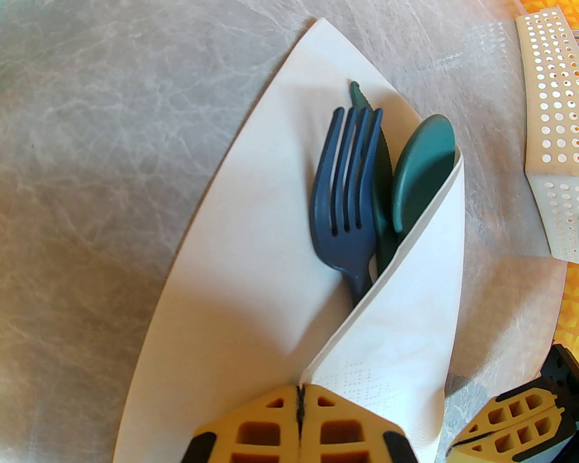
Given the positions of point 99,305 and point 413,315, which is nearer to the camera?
point 99,305

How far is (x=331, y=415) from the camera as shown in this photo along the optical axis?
2.70 inches

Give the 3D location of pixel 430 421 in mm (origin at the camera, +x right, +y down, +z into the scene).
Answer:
(79, 100, 132)

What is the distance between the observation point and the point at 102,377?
0.205ft

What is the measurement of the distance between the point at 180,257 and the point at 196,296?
0.036 feet

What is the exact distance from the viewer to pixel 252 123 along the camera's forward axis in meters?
0.076

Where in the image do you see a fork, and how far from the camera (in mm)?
(344, 193), 87 mm

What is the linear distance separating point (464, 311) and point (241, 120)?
0.148m

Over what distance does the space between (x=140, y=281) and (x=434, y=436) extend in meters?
0.177

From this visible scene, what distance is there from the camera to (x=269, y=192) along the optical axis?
81 millimetres

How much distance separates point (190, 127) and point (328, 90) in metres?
0.045

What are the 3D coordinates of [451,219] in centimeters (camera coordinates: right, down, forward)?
(6.1, -0.8, 10.2)

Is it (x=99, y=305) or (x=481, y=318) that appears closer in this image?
(x=99, y=305)

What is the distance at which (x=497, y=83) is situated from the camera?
154mm

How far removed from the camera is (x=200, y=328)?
76mm

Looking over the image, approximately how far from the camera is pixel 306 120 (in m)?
0.084

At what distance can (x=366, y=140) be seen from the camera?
0.086 meters

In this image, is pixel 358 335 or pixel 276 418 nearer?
pixel 276 418
